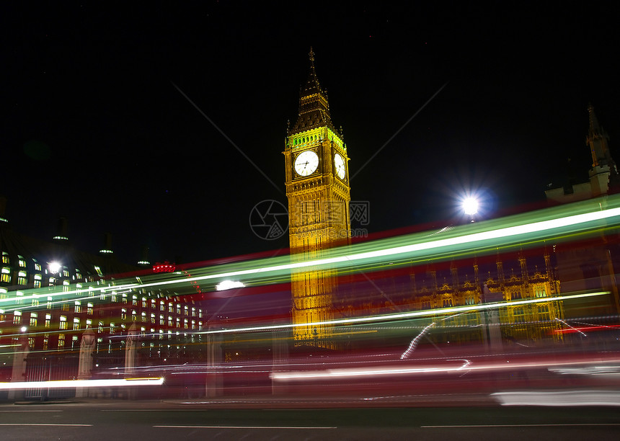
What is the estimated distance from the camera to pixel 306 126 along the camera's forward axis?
226ft

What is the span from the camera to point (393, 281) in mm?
14250

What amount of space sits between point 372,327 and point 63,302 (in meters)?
12.7

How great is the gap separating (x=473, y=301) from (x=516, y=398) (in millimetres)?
43377

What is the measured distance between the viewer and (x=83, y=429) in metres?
9.01

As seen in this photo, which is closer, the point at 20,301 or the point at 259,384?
the point at 259,384

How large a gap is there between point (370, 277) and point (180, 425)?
6957 millimetres

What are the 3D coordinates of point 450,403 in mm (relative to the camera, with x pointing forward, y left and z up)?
(10977, -3300, -4301)

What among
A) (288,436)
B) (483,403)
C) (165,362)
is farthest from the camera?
(165,362)

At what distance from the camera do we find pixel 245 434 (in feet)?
25.9

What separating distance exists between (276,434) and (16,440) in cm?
454

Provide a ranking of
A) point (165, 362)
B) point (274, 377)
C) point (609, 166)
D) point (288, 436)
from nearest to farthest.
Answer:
point (288, 436)
point (274, 377)
point (165, 362)
point (609, 166)

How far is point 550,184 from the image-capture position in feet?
148

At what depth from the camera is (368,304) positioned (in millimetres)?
16094

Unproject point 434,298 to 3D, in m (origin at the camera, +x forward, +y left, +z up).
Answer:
(27.83, -7.42, -4.67)

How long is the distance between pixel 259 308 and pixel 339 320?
270cm

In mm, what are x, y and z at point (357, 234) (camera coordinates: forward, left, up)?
(72438, -7334, -2183)

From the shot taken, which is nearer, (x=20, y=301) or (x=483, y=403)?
(x=483, y=403)

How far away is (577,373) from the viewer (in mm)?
12523

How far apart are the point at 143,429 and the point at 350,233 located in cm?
6397

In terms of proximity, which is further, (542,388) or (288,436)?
(542,388)

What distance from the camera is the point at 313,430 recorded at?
7.97m

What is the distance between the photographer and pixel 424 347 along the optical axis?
16391 mm
